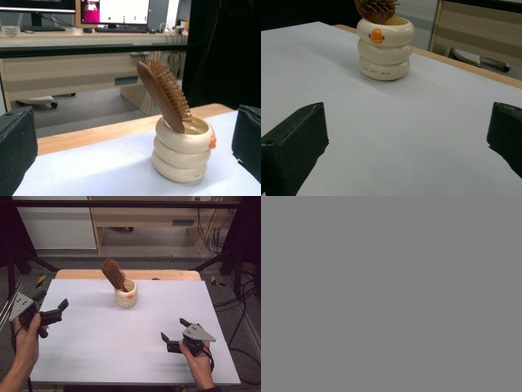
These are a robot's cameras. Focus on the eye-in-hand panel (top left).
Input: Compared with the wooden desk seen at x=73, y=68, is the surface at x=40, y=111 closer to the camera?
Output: No.
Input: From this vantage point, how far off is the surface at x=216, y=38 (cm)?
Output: 146.6
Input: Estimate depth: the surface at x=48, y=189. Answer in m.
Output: 0.329
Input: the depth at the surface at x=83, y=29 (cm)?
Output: 155.8
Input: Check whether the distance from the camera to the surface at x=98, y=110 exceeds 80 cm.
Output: Yes.
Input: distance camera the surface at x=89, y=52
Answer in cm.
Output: 111.3
